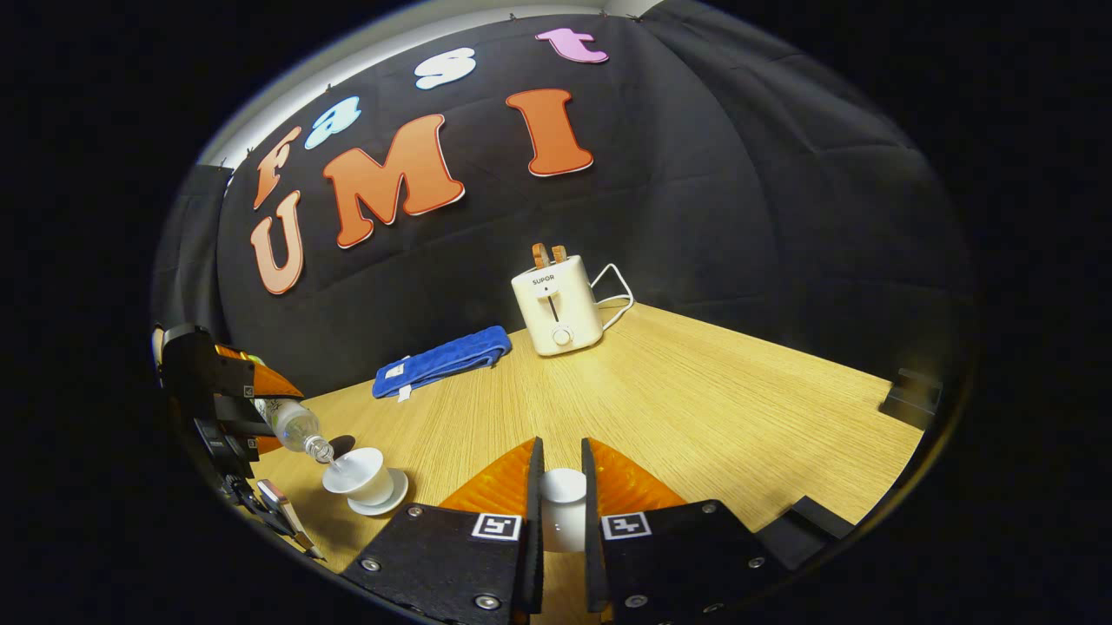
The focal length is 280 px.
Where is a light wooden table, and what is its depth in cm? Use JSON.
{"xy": [696, 408], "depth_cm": 21.3}
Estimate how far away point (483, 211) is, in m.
0.597
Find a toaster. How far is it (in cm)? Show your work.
Position in the image: (558, 304)
Opposite edges: (524, 317), (593, 294)
Span in pixels = √((593 − 524)² + (317 − 294)²) = 73 px
True span ≈ 12.3 cm
Depth = focal length × true span / span in pixels = 280 × 12.3 / 73 = 47.2 cm
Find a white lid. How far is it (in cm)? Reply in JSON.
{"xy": [562, 508], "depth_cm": 7.9}
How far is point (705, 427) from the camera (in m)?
0.184
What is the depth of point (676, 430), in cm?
19.5
